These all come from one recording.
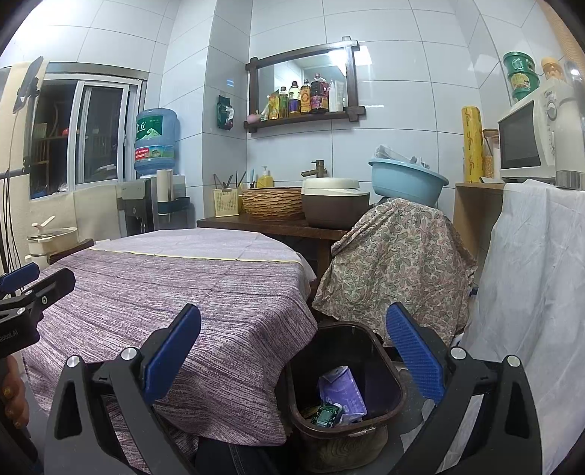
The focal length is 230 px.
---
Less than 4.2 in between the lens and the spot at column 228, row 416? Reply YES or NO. NO
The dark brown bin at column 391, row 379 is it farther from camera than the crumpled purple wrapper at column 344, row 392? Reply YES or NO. NO
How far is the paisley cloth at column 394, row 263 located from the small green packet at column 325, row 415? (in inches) about 21.7 in
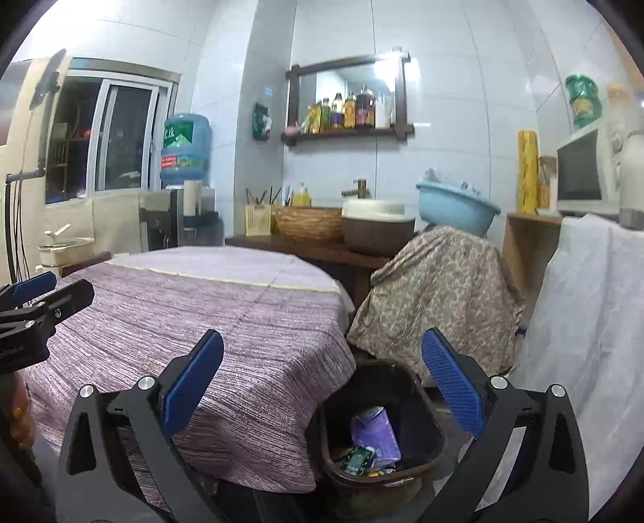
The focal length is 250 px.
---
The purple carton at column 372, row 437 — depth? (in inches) about 18.8 in
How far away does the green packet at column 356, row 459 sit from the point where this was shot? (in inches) about 15.5 in
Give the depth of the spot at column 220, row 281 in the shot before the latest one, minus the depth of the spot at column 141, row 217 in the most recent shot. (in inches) -27.5 in
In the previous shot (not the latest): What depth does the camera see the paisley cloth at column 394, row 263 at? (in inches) about 29.8 in
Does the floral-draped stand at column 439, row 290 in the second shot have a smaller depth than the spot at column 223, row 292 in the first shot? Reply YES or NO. NO
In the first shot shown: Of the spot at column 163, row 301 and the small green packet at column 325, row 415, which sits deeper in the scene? the small green packet at column 325, row 415
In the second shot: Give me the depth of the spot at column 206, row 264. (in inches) about 25.5 in
